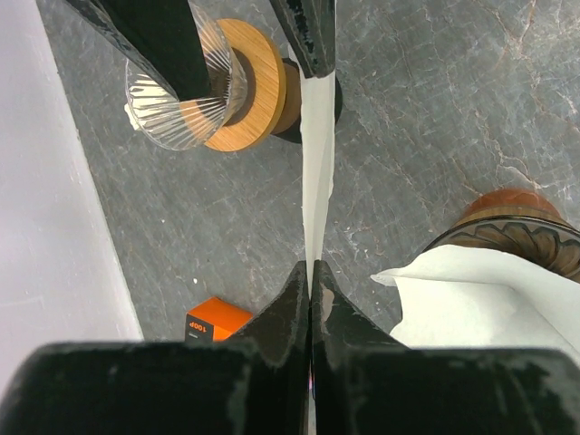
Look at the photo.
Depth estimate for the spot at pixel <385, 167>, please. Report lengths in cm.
40.3 cm
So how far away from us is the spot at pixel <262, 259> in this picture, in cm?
50.2 cm
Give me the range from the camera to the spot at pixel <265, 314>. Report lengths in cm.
9.3 cm
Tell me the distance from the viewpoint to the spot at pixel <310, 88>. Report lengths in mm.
102 mm
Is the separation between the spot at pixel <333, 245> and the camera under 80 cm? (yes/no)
Yes
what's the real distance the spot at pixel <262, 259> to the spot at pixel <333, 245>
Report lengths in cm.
10.3 cm
